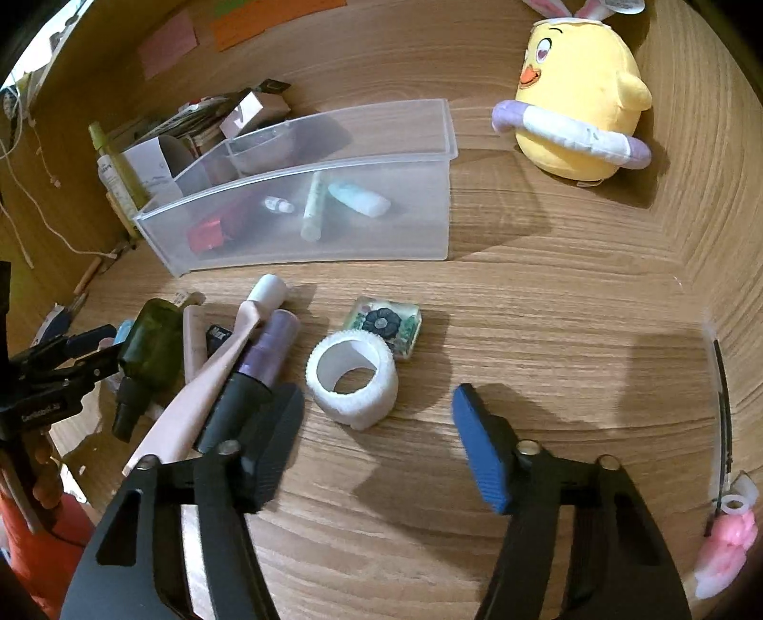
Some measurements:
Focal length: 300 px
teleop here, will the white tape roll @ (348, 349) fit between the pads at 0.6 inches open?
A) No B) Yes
A
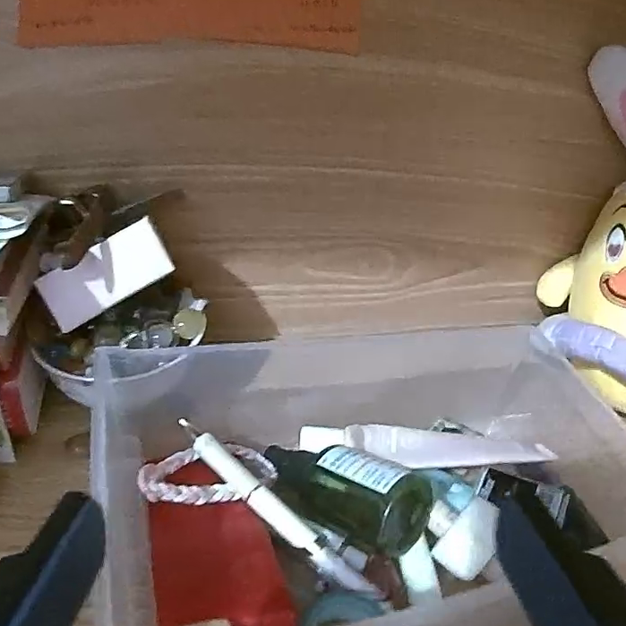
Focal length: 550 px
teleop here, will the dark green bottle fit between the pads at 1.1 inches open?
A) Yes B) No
B
